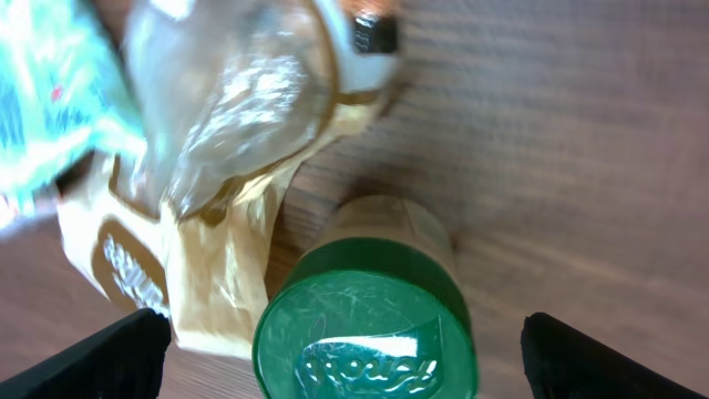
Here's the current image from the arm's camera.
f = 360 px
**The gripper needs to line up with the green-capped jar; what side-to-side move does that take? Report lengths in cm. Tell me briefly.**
Around 0.4 cm right.

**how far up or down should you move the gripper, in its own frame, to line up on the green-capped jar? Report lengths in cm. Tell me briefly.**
0.2 cm down in the tool frame.

